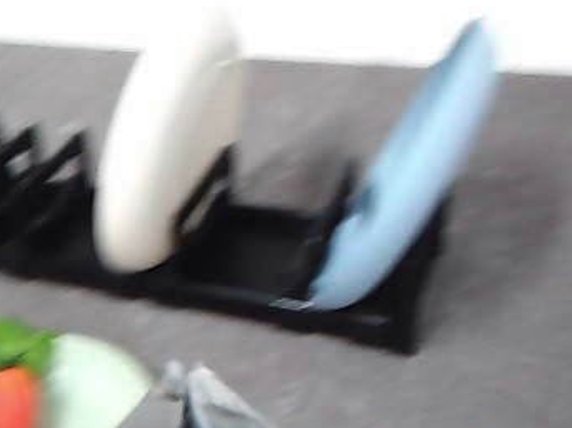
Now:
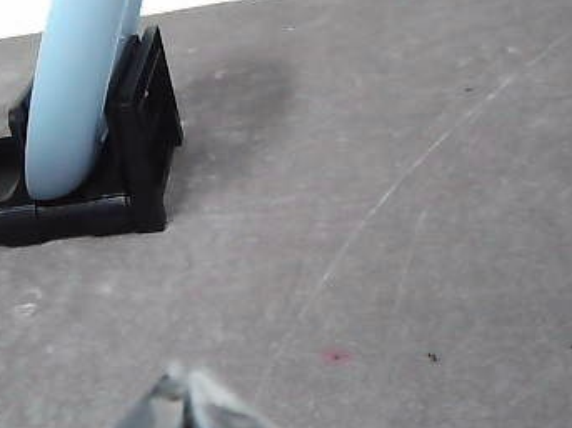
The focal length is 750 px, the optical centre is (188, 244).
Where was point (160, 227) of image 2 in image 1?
[411, 352]
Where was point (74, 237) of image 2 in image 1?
[334, 336]
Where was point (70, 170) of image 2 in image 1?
[350, 299]
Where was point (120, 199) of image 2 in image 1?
[381, 320]
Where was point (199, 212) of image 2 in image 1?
[448, 347]
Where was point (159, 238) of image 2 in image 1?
[408, 365]
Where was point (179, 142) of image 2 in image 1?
[439, 255]
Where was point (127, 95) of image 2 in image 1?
[417, 256]
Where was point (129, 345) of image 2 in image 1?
out of view
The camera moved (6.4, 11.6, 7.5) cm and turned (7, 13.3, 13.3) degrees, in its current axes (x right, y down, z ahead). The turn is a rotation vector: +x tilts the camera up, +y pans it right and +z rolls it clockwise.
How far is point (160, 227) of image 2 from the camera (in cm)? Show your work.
Same point in image 1: (411, 352)
Lens distortion: small
Without the rotation = (411, 352) rotated by (-7, -13.3, -13.3) degrees = (263, 407)
Disparity in y = 407 − 227 = 180 px
Pixels from centre = 407 − 244 = 163 px
Depth = (focal length × move down − pixels from centre × move ahead) ÷ disparity = (750 × 11.6 − 163 × 7.5) ÷ 180 = (8700 − 1222.5) ÷ 180 = 7477.5 ÷ 180 = 41.5 cm
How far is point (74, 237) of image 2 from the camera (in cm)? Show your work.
Same point in image 1: (334, 336)
Lens distortion: small
Without the rotation = (334, 336) rotated by (-7, -13.3, -13.3) degrees = (188, 411)
Disparity in y = 411 − 237 = 174 px
Pixels from centre = 411 − 244 = 167 px
Depth = (focal length × move down − pixels from centre × move ahead) ÷ disparity = (750 × 11.6 − 167 × 7.5) ÷ 174 = (8700 − 1252.5) ÷ 174 = 7447.5 ÷ 174 = 42.8 cm
